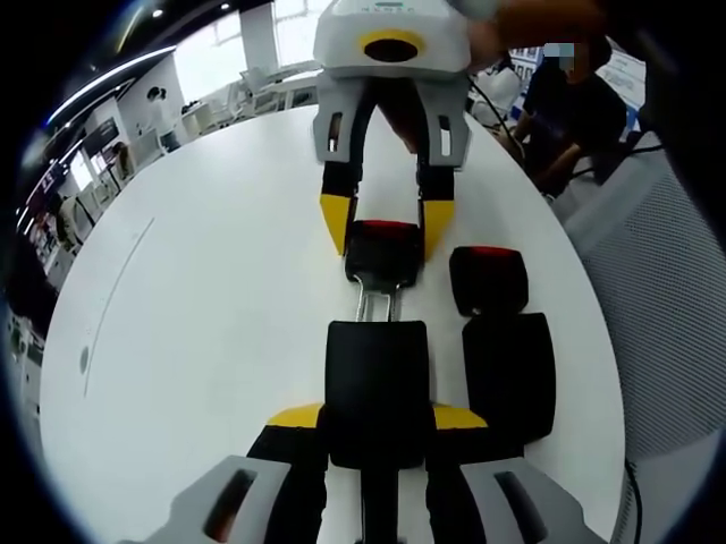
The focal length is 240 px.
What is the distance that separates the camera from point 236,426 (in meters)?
0.118

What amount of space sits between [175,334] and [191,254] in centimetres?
9.0

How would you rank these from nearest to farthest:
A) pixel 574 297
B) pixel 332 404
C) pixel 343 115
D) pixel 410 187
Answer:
1. pixel 332 404
2. pixel 343 115
3. pixel 574 297
4. pixel 410 187

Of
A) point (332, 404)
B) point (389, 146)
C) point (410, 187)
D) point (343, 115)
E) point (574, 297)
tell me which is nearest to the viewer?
point (332, 404)

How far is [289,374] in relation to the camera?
0.455 feet

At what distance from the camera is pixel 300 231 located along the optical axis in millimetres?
202

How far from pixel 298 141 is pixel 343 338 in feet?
1.143

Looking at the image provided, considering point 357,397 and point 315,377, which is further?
point 315,377

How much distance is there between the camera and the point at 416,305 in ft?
0.534

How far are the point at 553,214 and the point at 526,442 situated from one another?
0.254 m

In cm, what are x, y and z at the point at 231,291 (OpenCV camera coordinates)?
(-11.4, 0.3, 17.1)

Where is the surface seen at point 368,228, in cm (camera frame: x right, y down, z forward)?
(-0.3, -4.4, 17.3)

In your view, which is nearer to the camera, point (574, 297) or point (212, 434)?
point (212, 434)

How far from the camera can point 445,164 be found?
0.459 feet

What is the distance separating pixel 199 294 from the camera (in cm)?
17.1

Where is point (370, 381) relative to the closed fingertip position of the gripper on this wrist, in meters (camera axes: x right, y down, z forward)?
(-0.005, -0.016, -0.011)

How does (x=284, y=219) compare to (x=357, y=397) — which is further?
(x=284, y=219)

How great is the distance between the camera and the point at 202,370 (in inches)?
5.38

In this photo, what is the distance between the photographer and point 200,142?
43.0 centimetres

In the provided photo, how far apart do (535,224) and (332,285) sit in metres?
0.218

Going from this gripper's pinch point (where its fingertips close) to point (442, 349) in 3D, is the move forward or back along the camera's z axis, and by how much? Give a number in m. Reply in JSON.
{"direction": "forward", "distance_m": 0.030}

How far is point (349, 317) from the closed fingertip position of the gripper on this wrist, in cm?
6.1

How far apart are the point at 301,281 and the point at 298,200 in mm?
104

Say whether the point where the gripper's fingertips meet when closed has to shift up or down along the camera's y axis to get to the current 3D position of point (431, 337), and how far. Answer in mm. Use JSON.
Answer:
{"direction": "up", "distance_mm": 27}

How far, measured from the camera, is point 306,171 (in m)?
0.259

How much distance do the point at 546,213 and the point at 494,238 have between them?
10.8cm

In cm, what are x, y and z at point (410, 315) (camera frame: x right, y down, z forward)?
(2.5, 1.9, 15.9)
